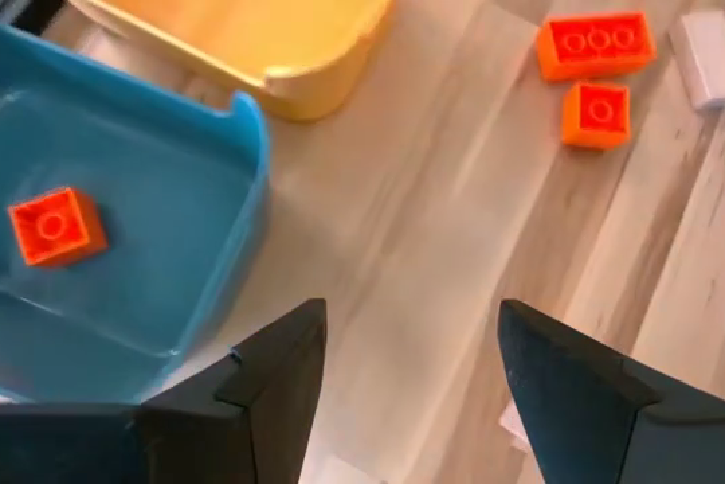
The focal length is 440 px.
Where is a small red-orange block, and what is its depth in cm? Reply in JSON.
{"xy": [59, 233], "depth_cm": 22.3}
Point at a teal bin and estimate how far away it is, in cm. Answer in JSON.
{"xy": [74, 334], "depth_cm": 23.3}
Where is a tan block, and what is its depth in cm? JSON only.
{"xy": [701, 35], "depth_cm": 28.2}
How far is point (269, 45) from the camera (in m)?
0.27
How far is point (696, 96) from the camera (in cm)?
28.1
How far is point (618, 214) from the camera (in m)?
0.27
